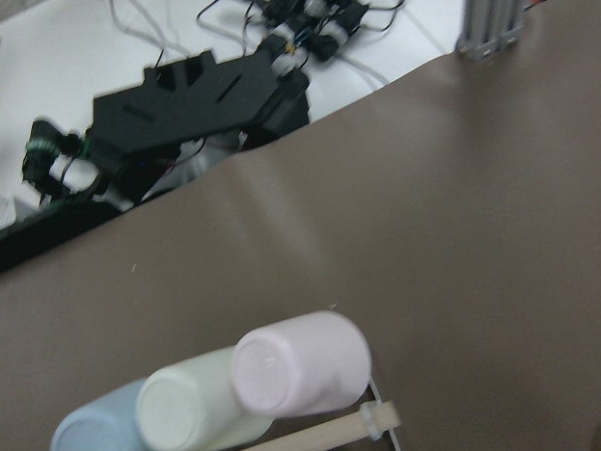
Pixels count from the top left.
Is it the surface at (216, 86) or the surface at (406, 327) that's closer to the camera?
the surface at (406, 327)
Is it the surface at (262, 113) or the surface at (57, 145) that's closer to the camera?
the surface at (262, 113)
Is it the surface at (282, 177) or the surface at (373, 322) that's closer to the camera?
the surface at (373, 322)
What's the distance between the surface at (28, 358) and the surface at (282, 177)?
13.8 inches
